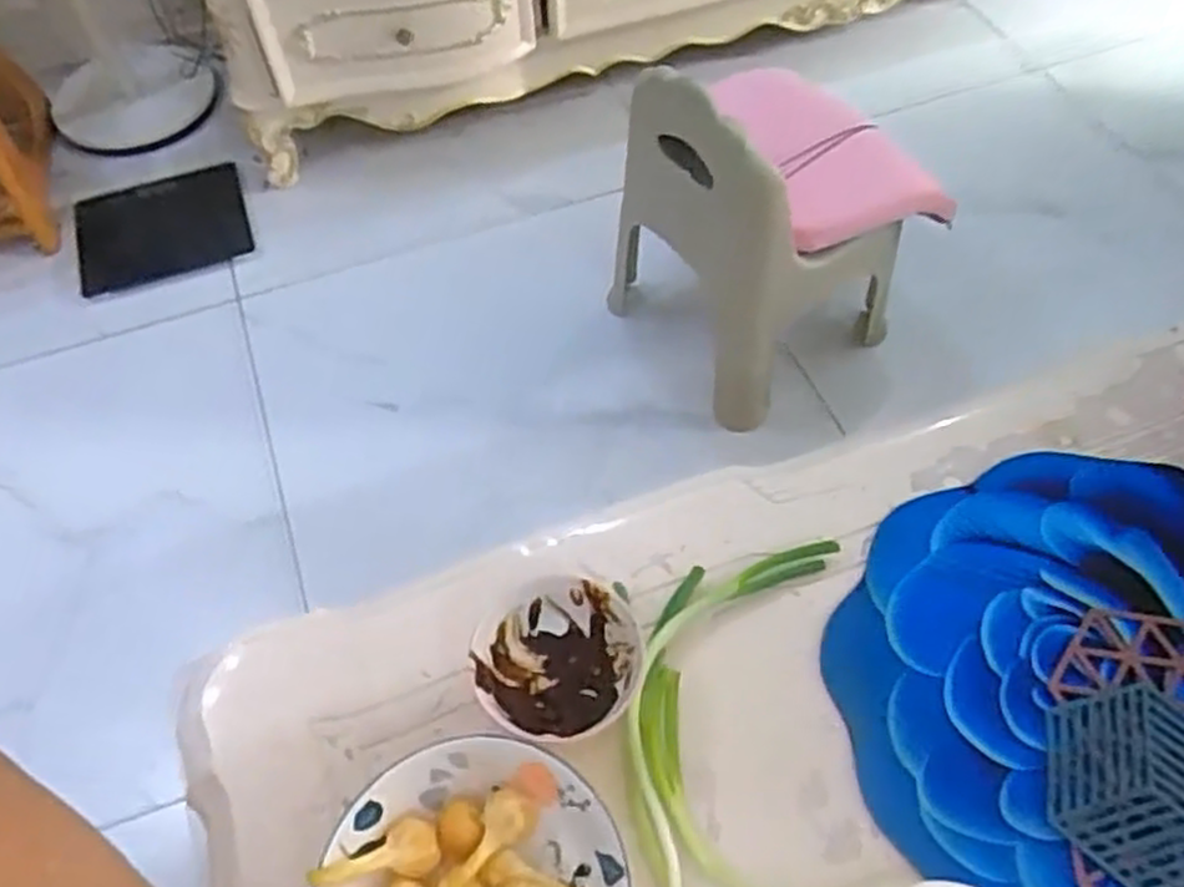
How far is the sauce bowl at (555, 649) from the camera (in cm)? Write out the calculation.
Edge pixels: (468, 656), (643, 656)
Physical span: about 11.6 cm
Apparent span = 643 - 468 = 175 px
Focal length: about 920 px
Distance from the camera = focal length * physical span / apparent span = 920 * 11.6 / 175 = 61.0 cm
